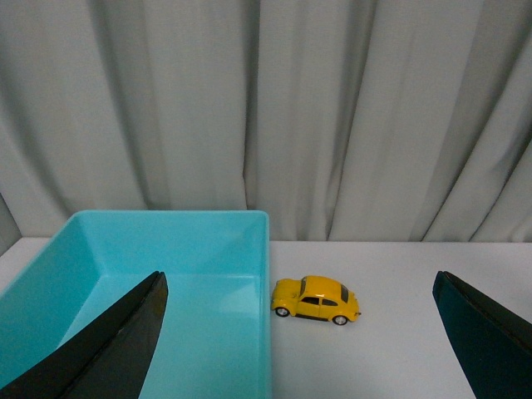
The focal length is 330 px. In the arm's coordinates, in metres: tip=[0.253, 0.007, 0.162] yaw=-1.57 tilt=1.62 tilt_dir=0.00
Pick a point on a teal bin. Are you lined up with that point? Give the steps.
Teal bin: pixel (211, 253)
Where the gripper would land if lowered straight down: below the picture
Error right in the picture ~ -0.075 m
Error up in the picture ~ 0.283 m
Picture right, in the arm's axes = (cos(yaw), sin(yaw)) = (cos(-1.57), sin(-1.57)) = (0.001, -1.000)
Picture up, in the arm's axes = (-sin(yaw), cos(yaw)) = (1.000, 0.001)
Move = error right * picture right + error up * picture up = -0.075 * (0.001, -1.000) + 0.283 * (1.000, 0.001) = (0.283, 0.075) m
Target = tip + move = (0.253, 0.007) + (0.283, 0.075) = (0.536, 0.082) m
Distance to move = sqrt(0.283**2 + 0.075**2) = 0.293 m
Lined up (within 0.02 m)? 0.293 >= 0.02, so no
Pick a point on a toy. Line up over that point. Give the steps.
Toy: pixel (312, 297)
Where the gripper would land if lowered straight down: below the picture
Error right in the picture ~ 0.052 m
Error up in the picture ~ 0.212 m
Picture right, in the arm's axes = (cos(yaw), sin(yaw)) = (cos(-1.57), sin(-1.57)) = (0.001, -1.000)
Picture up, in the arm's axes = (-sin(yaw), cos(yaw)) = (1.000, 0.001)
Move = error right * picture right + error up * picture up = 0.052 * (0.001, -1.000) + 0.212 * (1.000, 0.001) = (0.212, -0.052) m
Target = tip + move = (0.253, 0.007) + (0.212, -0.052) = (0.465, -0.045) m
Distance to move = sqrt(0.212**2 + (-0.052)**2) = 0.218 m
Lined up to begin with (within 0.02 m)? 0.218 >= 0.02, so no
